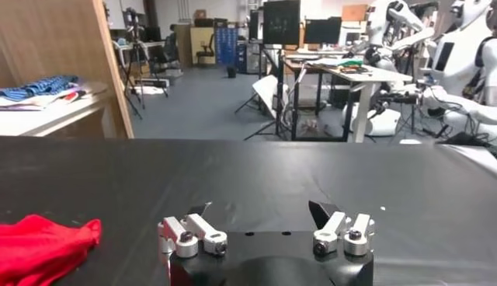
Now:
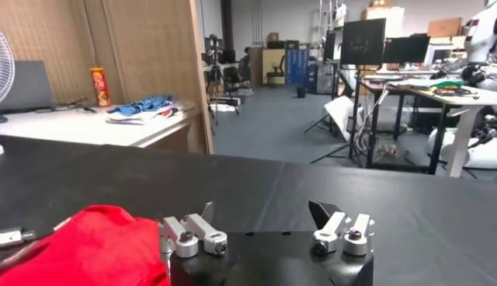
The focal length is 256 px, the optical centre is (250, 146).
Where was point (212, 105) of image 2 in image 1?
[137, 87]
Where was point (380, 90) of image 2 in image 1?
[299, 69]
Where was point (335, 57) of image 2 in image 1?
[259, 37]
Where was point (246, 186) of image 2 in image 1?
[152, 166]
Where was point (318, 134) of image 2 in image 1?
[248, 112]
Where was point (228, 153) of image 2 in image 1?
[157, 137]
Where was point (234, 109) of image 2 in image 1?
[162, 91]
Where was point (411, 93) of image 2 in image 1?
[325, 72]
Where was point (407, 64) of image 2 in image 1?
[324, 44]
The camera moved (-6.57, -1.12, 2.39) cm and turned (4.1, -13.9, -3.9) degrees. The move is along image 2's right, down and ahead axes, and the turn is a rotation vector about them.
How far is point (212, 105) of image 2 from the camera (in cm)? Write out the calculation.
Same point in image 1: (137, 87)
Lens distortion: small
With the camera's turn undone = (137, 87) rotated by (-4.1, 13.9, 3.9) degrees = (209, 105)
Parallax in x = 209 - 212 = -3 px, too small to triangulate
Depth by eye ≈ 499.5 cm
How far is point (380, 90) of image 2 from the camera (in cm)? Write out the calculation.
Same point in image 1: (299, 69)
Lens distortion: small
With the camera's turn undone = (299, 69) rotated by (-4.1, 13.9, 3.9) degrees = (371, 89)
Parallax in x = 371 - 380 = -9 px, too small to triangulate
Depth by eye ≈ 195.5 cm
